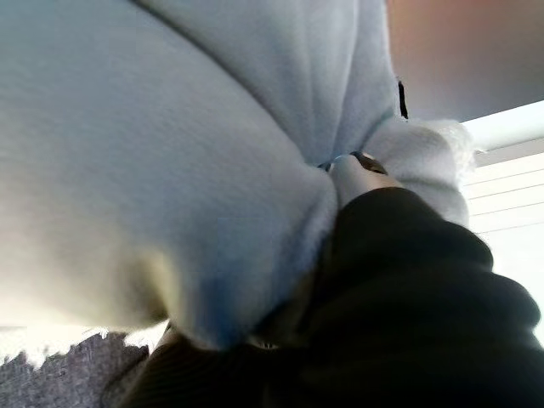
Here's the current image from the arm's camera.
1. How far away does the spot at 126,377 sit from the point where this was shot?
approx. 37.8 cm
